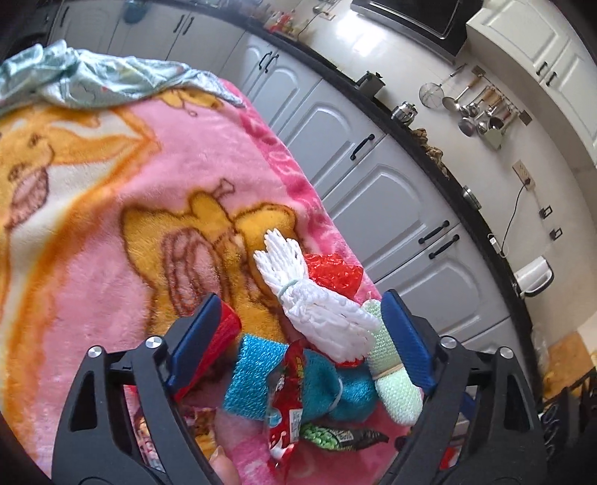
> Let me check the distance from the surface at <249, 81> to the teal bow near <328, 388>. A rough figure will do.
Estimated: 57 inches.
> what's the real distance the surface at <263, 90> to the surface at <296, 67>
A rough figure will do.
10 inches
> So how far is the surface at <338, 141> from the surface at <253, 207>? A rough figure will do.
Close to 28 inches.
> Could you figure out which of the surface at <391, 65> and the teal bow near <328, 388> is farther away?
My answer is the surface at <391, 65>.
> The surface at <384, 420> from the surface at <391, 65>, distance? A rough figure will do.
65 inches
